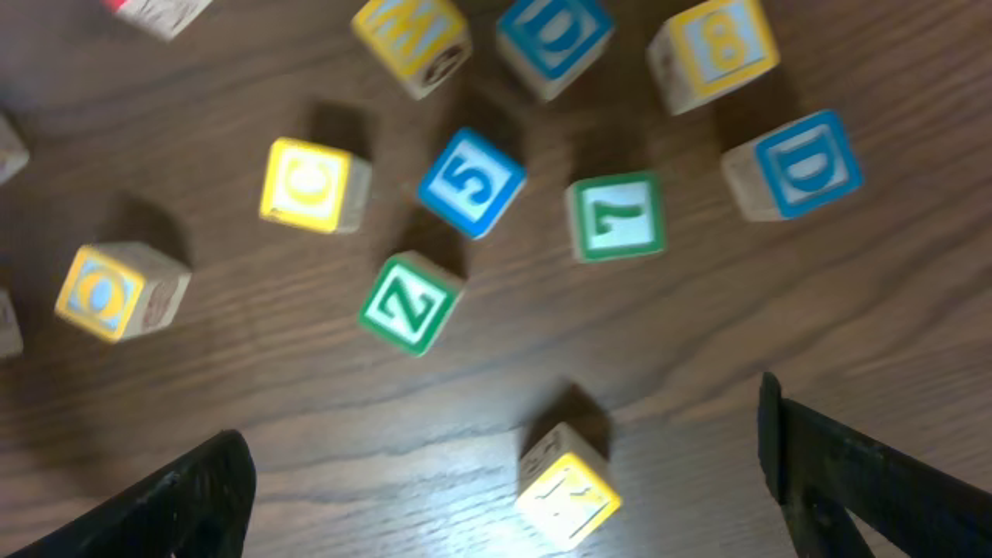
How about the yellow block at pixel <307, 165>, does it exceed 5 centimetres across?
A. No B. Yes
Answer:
A
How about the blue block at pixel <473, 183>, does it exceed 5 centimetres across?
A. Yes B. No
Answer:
B
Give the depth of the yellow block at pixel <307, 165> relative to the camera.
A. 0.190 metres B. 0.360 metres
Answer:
A
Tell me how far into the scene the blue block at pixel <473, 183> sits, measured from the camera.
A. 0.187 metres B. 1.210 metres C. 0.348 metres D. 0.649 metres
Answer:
A
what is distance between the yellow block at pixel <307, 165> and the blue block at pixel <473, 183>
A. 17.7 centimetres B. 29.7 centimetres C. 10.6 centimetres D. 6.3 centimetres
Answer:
D
